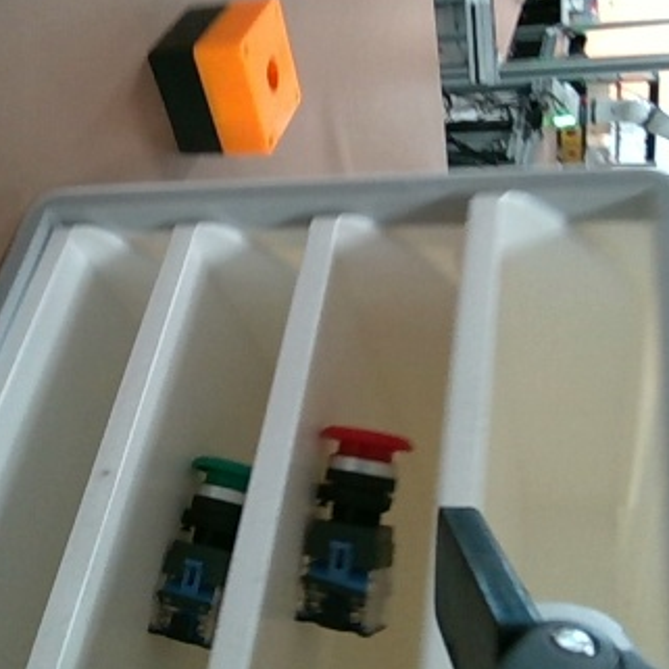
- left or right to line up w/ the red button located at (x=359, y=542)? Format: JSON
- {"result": "right"}
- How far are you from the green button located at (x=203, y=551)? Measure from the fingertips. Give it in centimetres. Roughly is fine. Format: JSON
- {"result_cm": 20}
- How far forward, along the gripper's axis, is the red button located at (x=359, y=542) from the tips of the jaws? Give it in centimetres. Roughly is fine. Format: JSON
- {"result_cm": 15}
